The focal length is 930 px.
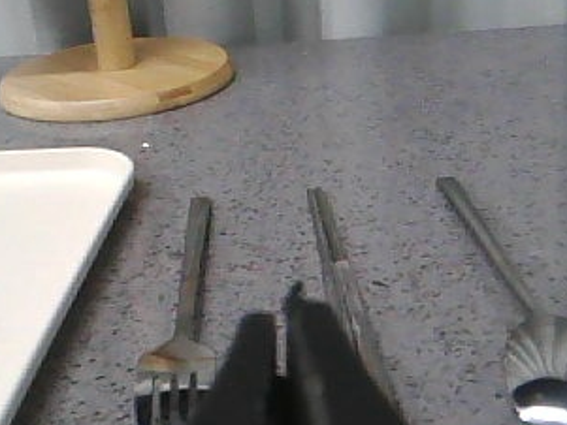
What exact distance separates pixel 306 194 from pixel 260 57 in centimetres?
22.8

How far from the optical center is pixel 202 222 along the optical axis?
399 millimetres

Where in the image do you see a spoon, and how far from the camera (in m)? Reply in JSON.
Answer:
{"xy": [556, 371], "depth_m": 0.291}

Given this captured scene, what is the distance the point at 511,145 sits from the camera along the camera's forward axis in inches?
18.01

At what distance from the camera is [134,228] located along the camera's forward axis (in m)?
0.401

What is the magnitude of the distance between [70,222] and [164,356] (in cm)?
14.5

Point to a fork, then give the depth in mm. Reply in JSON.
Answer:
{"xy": [181, 343], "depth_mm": 291}

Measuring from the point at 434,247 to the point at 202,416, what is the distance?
28.9 centimetres

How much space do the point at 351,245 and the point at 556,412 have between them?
0.406 ft

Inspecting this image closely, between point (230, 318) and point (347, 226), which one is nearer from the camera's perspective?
point (230, 318)

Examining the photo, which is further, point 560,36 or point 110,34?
point 560,36

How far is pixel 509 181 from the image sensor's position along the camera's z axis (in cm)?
41.9

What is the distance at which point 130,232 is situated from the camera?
0.399 m

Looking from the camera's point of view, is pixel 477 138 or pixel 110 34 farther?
pixel 110 34

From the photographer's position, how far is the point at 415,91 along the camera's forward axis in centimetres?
54.0

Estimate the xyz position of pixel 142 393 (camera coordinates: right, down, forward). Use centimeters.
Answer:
(-4.1, 5.2, 27.5)

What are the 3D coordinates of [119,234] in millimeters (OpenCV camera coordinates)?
(-70, 9, 398)

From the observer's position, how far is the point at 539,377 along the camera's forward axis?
0.288 m

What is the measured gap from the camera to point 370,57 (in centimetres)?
61.0
